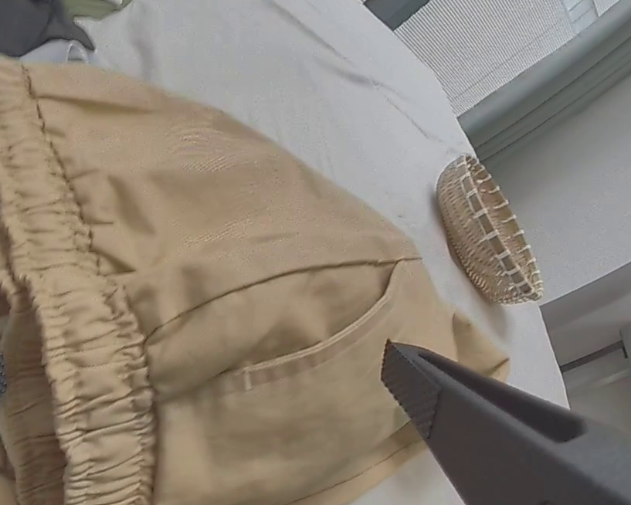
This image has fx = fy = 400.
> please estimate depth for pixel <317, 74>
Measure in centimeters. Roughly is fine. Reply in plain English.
Looking through the camera, pixel <317, 74> is about 53 cm away.
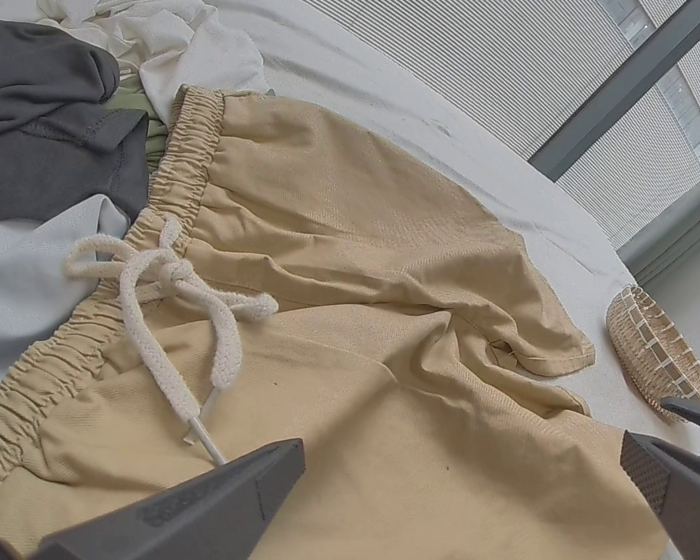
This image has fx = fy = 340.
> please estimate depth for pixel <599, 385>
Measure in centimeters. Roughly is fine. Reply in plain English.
Looking through the camera, pixel <599, 385> is about 33 cm away.
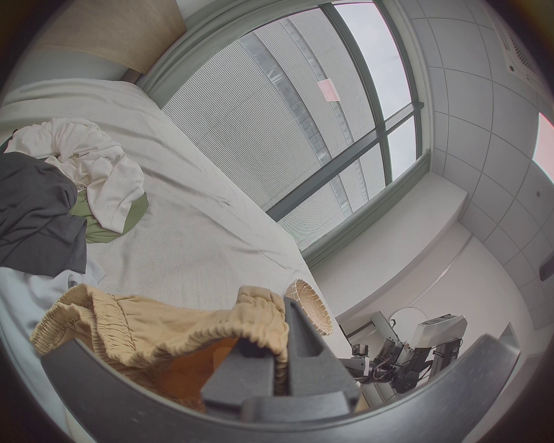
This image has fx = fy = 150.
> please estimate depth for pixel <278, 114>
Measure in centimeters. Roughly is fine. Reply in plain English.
Looking through the camera, pixel <278, 114> is about 104 cm away.
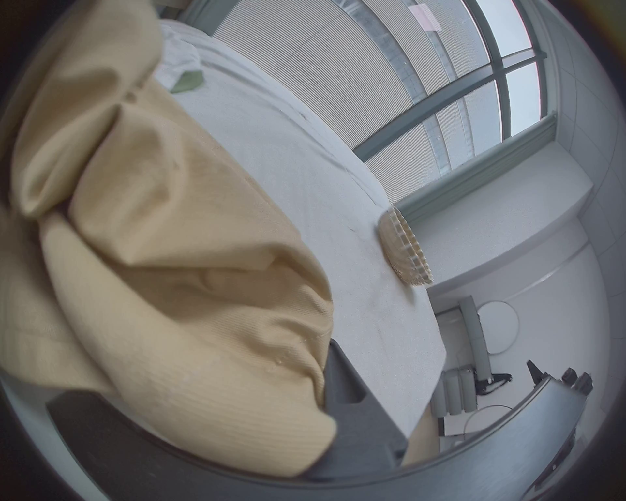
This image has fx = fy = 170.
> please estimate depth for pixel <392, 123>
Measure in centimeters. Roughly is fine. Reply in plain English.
Looking through the camera, pixel <392, 123> is about 104 cm away.
